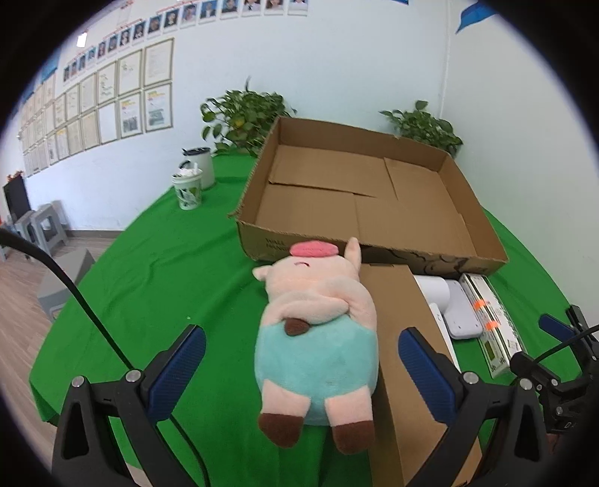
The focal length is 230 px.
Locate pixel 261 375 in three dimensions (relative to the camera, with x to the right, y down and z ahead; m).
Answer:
(-0.026, 0.077, 0.133)

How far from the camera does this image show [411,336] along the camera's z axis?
0.091 metres

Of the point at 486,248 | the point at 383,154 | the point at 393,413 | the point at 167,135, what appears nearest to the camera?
the point at 393,413

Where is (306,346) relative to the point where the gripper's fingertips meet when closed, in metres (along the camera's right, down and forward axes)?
(0.003, 0.023, 0.009)

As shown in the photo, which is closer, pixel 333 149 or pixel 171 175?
pixel 333 149

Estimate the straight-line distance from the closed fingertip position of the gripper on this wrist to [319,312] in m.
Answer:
0.027

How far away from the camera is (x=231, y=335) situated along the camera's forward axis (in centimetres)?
23.1

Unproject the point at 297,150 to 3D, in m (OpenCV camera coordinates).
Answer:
(-0.010, -0.238, 0.473)

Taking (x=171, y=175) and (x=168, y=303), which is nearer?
(x=168, y=303)

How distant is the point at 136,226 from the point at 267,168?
30.4cm

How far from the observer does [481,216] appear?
1.125ft

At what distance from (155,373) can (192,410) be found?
0.146 meters

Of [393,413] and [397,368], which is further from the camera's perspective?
[397,368]

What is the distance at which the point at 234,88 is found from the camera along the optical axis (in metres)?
0.945

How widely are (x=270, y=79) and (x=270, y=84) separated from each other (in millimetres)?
31

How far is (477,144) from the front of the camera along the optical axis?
0.695 meters

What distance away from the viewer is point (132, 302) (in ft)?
0.796

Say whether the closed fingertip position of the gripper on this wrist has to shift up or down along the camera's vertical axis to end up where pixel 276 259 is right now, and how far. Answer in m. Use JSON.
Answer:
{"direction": "up", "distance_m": 0.032}

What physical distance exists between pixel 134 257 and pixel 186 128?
1142 mm

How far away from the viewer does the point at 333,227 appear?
1.182ft

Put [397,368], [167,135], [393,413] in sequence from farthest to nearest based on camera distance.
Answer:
1. [167,135]
2. [397,368]
3. [393,413]

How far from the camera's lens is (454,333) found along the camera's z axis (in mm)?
228

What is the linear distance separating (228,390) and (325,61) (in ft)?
4.350

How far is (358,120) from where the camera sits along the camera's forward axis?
104.1cm

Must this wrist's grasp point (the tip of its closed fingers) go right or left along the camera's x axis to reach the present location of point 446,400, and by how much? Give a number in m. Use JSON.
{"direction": "right", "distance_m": 0.051}

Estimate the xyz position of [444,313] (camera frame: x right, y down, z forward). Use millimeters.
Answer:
(189, 74, 255)

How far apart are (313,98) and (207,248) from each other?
1.055 metres
